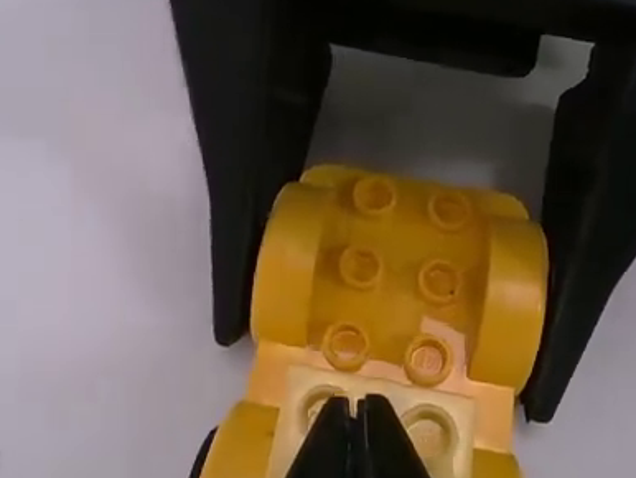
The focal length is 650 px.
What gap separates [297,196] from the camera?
13.2cm

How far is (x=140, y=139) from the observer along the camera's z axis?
6.72 inches

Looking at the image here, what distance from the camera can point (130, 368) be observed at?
149 mm

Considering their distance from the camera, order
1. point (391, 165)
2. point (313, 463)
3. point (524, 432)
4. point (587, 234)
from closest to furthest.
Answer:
point (313, 463), point (587, 234), point (524, 432), point (391, 165)

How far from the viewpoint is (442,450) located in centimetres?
11.5

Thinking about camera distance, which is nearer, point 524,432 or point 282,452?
point 282,452

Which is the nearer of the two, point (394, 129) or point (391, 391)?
point (391, 391)

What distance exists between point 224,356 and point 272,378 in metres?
0.026

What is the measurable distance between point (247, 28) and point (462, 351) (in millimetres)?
73

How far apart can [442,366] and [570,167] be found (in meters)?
0.048

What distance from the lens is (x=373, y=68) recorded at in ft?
0.574

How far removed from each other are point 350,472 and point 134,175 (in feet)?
0.375

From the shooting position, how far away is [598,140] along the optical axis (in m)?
0.107

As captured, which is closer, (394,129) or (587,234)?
(587,234)

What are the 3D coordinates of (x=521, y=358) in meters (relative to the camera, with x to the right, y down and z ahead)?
(0.038, 0.022, 0.119)

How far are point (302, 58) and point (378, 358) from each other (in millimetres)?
65

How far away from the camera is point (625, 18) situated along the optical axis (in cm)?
10.0

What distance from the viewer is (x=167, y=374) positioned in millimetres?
148

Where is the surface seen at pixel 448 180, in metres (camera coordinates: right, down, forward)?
(0.033, -0.015, 0.161)

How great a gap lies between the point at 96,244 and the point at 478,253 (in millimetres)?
92

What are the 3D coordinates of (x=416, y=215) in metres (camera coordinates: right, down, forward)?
(0.021, -0.005, 0.134)

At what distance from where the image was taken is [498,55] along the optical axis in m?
0.148

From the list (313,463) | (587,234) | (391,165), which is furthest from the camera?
(391,165)
